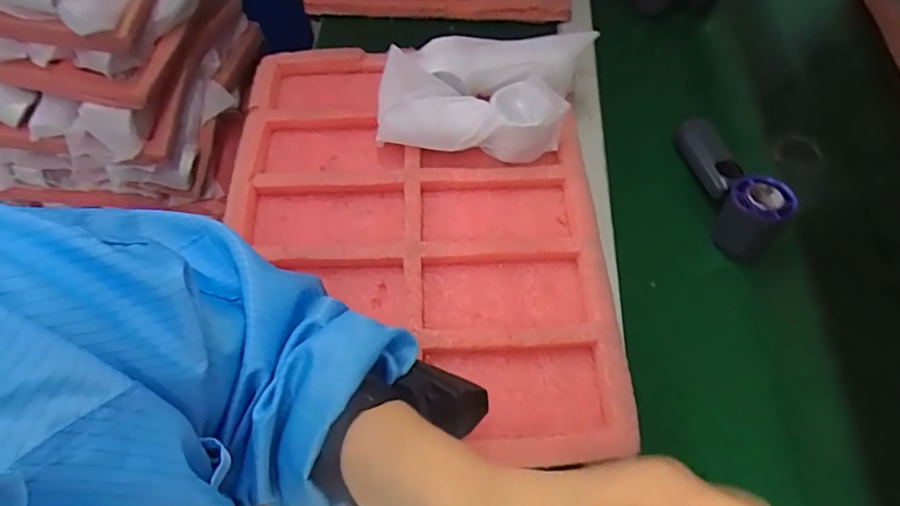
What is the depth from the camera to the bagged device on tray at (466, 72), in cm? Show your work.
Edge pixels: (378, 90), (571, 90)
Actual size across the line of sight ~ 19.1 cm
Size in pixels = 571 - 378 = 193 px
Focal length ~ 520 px
Depth = focal length * actual size / size in pixels = 520 * 19.1 / 193 = 51.5 cm
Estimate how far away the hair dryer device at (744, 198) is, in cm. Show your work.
Edge pixels: (674, 135), (787, 226)
Actual size across the line of sight ~ 14.1 cm
Size in pixels = sqrt((787 - 674)**2 + (226 - 135)**2) = 145 px
Depth = focal length * actual size / size in pixels = 520 * 14.1 / 145 = 50.6 cm
